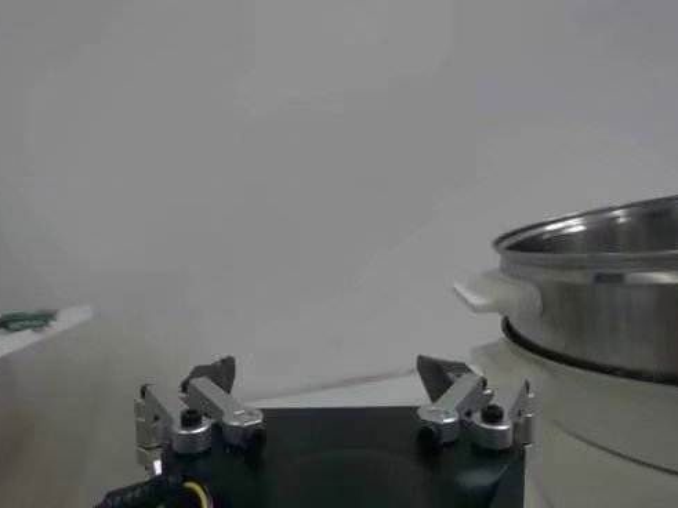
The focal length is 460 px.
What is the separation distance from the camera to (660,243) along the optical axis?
46.0 cm

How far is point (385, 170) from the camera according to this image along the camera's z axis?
0.69 meters

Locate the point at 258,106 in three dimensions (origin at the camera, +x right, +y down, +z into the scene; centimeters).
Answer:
(-12.1, -22.1, 67.6)

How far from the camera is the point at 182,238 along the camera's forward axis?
69.7cm

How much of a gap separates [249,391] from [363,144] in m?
0.43

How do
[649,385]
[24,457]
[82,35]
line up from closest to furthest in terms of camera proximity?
[649,385] → [82,35] → [24,457]

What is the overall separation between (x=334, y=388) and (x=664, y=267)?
1.760ft

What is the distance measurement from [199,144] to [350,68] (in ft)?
0.83

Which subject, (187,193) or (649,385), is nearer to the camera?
(649,385)

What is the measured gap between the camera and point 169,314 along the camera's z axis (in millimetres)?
709

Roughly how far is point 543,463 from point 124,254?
624 millimetres

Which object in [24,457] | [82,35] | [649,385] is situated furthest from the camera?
[24,457]

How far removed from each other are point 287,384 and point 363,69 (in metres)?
0.50

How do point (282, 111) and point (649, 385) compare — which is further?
point (282, 111)

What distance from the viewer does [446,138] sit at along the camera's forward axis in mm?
682

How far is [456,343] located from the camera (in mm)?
719

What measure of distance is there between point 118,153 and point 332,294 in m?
0.40

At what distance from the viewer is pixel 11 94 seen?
0.67m

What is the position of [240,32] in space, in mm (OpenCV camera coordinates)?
(-146, -328, 662)

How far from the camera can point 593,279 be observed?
0.888 ft

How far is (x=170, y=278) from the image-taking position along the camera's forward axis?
70.3 centimetres

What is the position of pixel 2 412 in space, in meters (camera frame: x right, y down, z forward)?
(-0.575, 0.270, 0.722)

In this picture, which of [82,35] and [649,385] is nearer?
[649,385]
